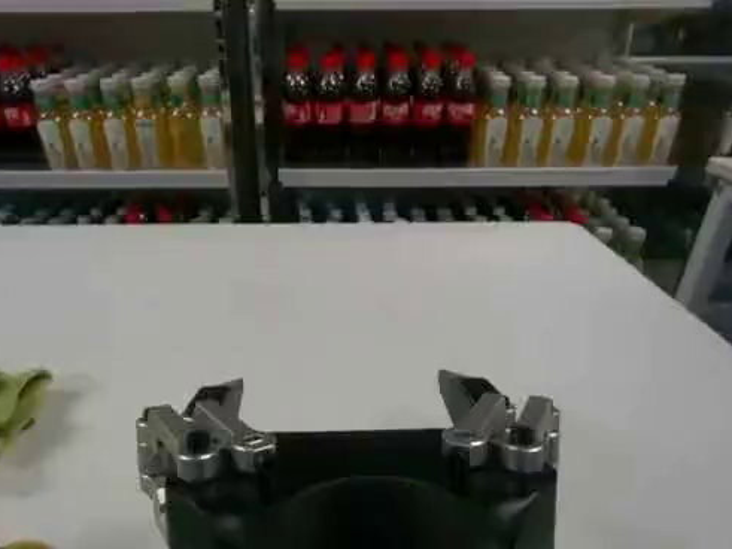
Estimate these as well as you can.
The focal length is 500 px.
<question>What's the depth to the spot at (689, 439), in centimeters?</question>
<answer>Roughly 32.9 centimeters from the viewpoint.</answer>
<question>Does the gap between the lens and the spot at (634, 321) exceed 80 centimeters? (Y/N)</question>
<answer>N</answer>
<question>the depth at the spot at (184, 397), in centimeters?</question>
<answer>About 34.2 centimeters from the camera.</answer>
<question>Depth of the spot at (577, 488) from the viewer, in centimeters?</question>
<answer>The camera is 29.0 centimeters from the spot at (577, 488).</answer>
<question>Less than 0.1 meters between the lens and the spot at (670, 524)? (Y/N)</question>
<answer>N</answer>
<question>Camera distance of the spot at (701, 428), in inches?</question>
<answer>Estimated at 13.3 inches.</answer>
